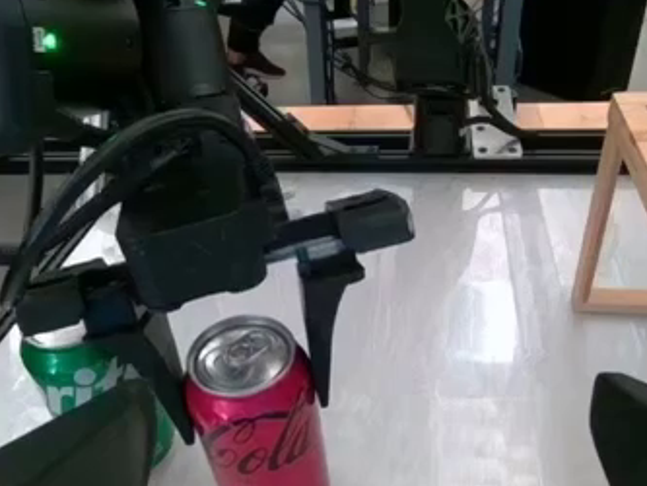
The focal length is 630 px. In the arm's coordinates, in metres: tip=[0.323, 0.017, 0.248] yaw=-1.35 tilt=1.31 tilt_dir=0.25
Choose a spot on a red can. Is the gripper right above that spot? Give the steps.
Red can: at (251, 399)
Going straight down, the gripper lands: below the image
Offset right in the image ≈ -0.051 m
Offset up in the image ≈ 0.131 m
Image right, in the arm's axes = (cos(yaw), sin(yaw)) = (cos(-1.35), sin(-1.35)) = (0.219, -0.976)
Image up, in the arm's axes = (-sin(yaw), cos(yaw)) = (0.976, 0.219)
Move = offset right * image right + offset up * image up = -0.051 * (0.219, -0.976) + 0.131 * (0.976, 0.219) = (0.117, 0.078) m
New position = tip + move = (0.323, 0.017) + (0.117, 0.078) = (0.440, 0.095) m
Length of the move = sqrt(0.117^2 + 0.078^2) = 0.141 m
Lined up (within 0.02 m)? 0.141 >= 0.02, so no
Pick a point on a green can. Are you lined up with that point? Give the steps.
Green can: at (74, 370)
Going straight down, the gripper lands: below the image
Offset right in the image ≈ -0.152 m
Offset up in the image ≈ 0.175 m
Image right, in the arm's axes = (cos(yaw), sin(yaw)) = (cos(-1.35), sin(-1.35)) = (0.219, -0.976)
Image up, in the arm's axes = (-sin(yaw), cos(yaw)) = (0.976, 0.219)
Move = offset right * image right + offset up * image up = -0.152 * (0.219, -0.976) + 0.175 * (0.976, 0.219) = (0.138, 0.187) m
New position = tip + move = (0.323, 0.017) + (0.138, 0.187) = (0.461, 0.204) m
Length of the move = sqrt(0.138^2 + 0.187^2) = 0.232 m
Lined up (within 0.02 m)? 0.232 >= 0.02, so no
